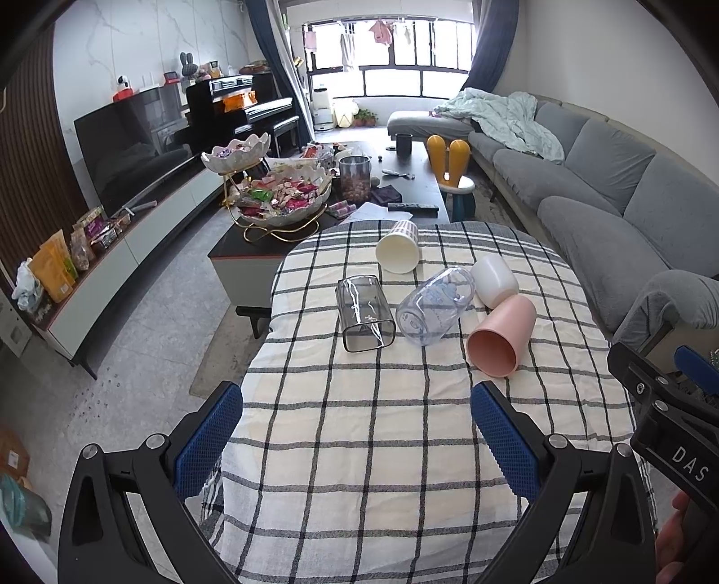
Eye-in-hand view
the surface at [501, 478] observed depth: 8.9 inches
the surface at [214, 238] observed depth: 62.9 inches
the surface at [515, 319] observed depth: 11.9 inches
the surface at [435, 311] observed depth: 13.1 inches
